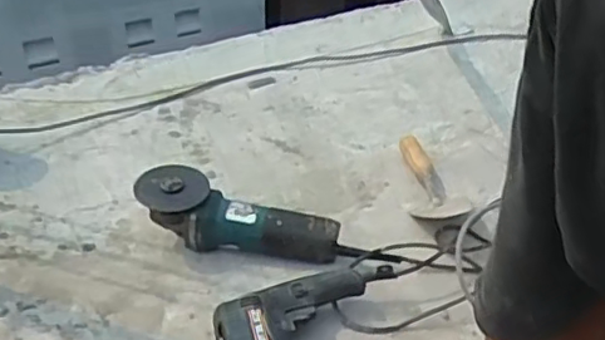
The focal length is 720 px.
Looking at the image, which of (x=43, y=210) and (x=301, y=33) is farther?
(x=301, y=33)

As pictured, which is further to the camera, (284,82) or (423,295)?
(284,82)

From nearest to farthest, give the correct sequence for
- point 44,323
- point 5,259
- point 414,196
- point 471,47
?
point 44,323 → point 5,259 → point 414,196 → point 471,47

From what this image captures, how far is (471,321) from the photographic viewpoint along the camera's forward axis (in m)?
0.905

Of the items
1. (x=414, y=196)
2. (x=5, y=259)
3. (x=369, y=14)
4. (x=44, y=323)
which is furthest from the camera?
(x=369, y=14)

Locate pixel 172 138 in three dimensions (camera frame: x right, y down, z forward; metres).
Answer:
(-0.229, -0.056, 1.323)

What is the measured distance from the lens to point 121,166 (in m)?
1.233

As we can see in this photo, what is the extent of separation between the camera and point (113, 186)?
3.888 feet

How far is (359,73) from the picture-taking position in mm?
1570

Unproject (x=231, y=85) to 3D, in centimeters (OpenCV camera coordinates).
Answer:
(-14.2, -17.2, 149.8)

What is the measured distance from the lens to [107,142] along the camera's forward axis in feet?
4.239

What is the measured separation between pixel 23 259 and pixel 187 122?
44.3 centimetres

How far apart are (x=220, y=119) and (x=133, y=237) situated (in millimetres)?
388

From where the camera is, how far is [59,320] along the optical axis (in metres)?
0.930

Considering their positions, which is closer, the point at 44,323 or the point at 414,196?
the point at 44,323

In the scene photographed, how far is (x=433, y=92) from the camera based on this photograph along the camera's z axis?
1.481 meters

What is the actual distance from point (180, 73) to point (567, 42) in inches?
55.78

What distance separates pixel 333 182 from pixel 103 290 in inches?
16.05

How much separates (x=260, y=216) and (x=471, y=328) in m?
0.322

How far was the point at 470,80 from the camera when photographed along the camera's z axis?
1.543 m

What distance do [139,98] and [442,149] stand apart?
2.021 feet

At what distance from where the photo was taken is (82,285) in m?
0.981

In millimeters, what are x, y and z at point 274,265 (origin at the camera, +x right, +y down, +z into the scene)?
(-37, 130, 989)
